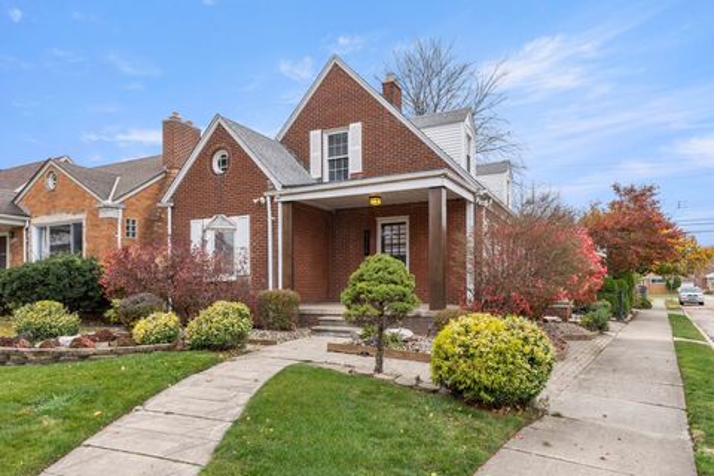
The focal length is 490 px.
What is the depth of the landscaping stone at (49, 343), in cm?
839.1
